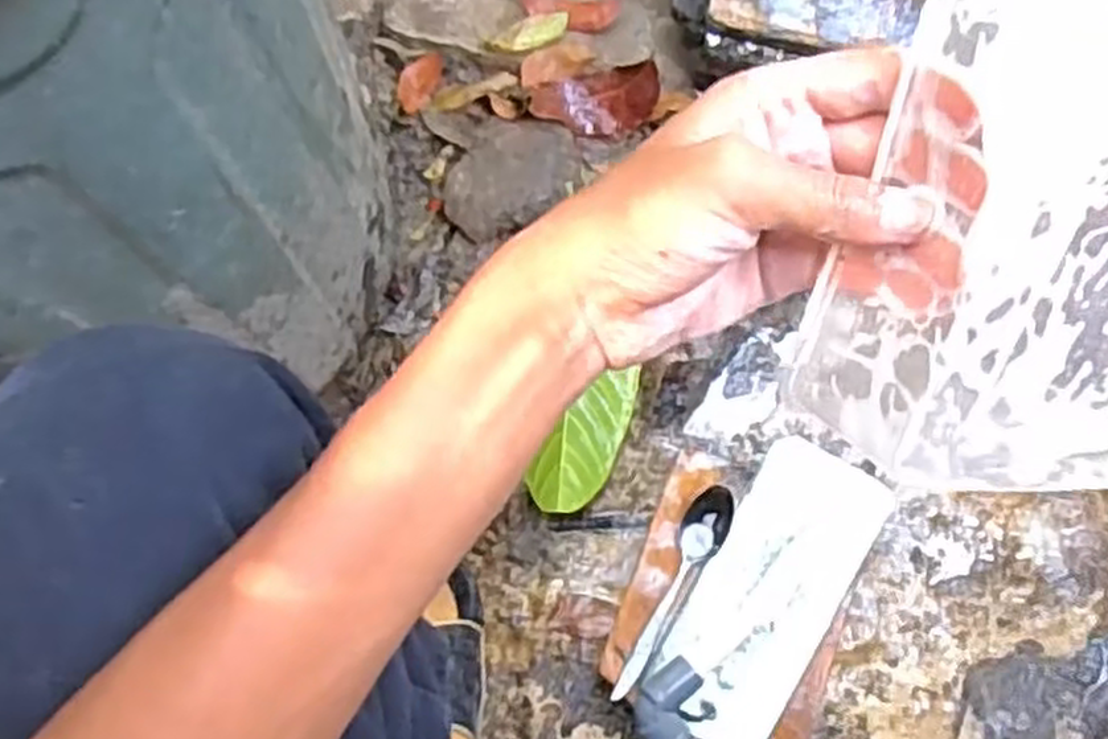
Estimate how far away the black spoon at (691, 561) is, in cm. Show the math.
Edge pixels: (716, 484), (625, 701)
Physical size across the line of sight ≈ 17.5 cm
Size in the image = √((716 − 625)² + (701 − 484)²) = 235 px
Focal length ≈ 990 px
Depth = focal length × physical size / size in the image = 990 × 17.5 / 235 = 73.7 cm
